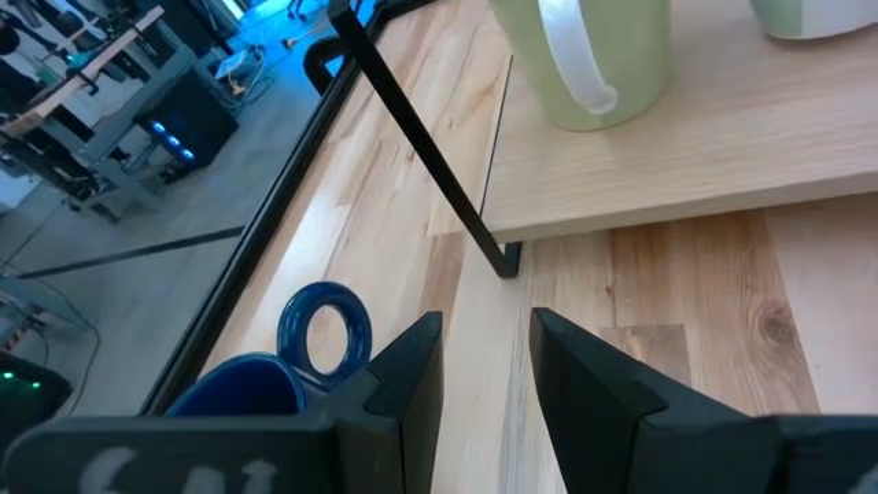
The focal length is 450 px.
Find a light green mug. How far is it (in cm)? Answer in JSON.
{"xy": [611, 55], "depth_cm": 21.8}
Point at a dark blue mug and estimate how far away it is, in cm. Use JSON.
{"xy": [261, 383], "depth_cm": 21.4}
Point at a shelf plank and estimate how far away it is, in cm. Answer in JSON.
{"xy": [755, 137], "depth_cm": 21.0}
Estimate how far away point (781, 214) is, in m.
0.23
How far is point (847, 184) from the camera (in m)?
0.18
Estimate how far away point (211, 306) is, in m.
0.40
